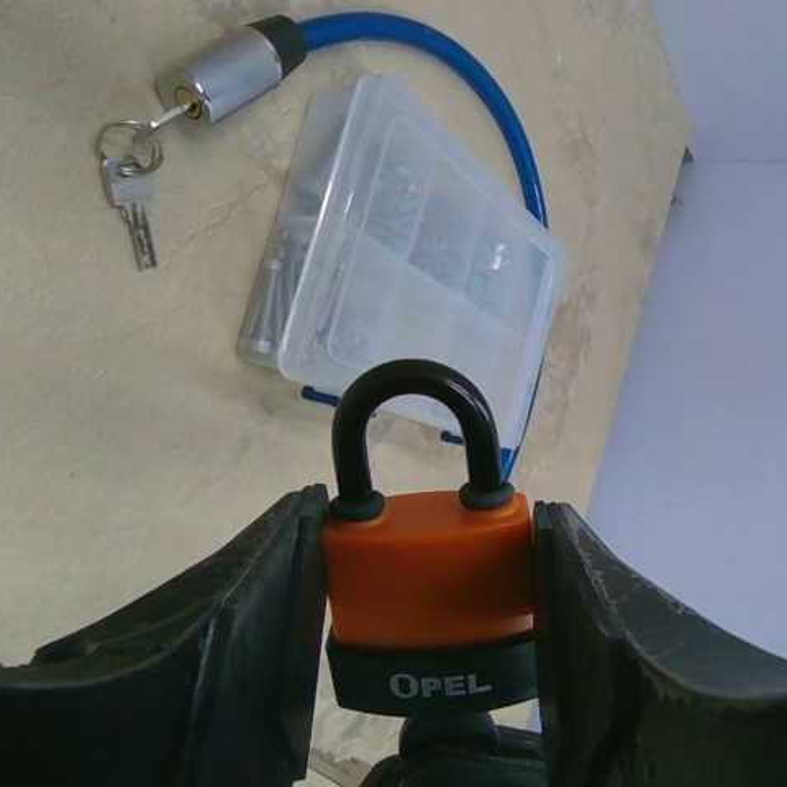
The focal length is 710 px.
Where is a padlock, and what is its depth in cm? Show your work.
Position in the image: (428, 550)
Edge pixels: (422, 361), (432, 716)
Apparent size = sqrt((432 - 422)**2 + (716 - 361)**2) = 355 px
True size ~ 7.3 cm
Depth = focal length * true size / apparent size = 710 * 7.3 / 355 = 14.6 cm
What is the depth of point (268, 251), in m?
0.304
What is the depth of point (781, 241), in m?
0.737
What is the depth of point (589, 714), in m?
0.084
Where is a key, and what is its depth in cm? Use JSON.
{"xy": [130, 189], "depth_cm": 24.9}
